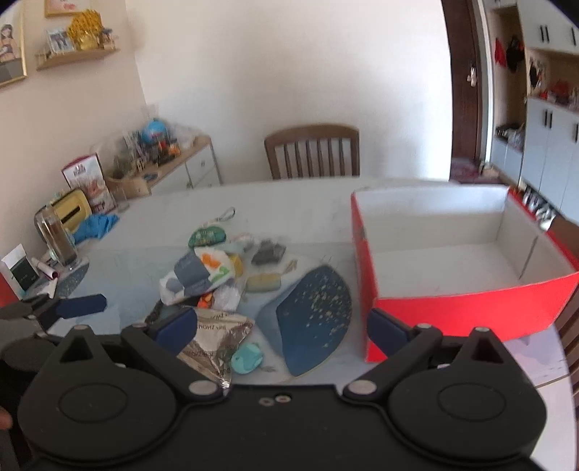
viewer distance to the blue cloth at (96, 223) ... 68.0 centimeters
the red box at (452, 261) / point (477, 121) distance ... 306.7 centimeters
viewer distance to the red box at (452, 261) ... 36.8 centimeters
